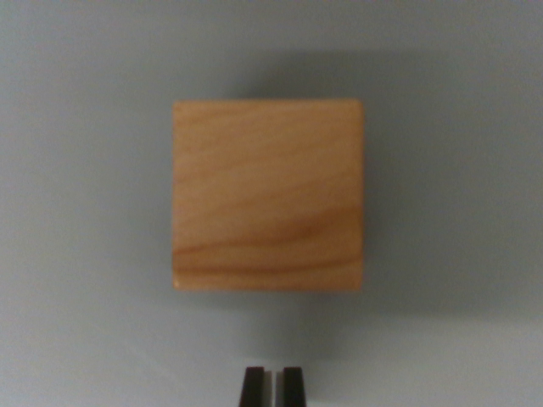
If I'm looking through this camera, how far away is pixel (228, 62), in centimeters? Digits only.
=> 15.9
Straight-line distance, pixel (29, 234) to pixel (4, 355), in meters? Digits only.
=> 0.039
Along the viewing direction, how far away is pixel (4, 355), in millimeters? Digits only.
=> 165
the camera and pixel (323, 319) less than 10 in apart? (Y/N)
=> Y.
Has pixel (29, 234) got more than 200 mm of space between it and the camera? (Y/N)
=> N.
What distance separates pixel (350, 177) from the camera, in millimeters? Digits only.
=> 116
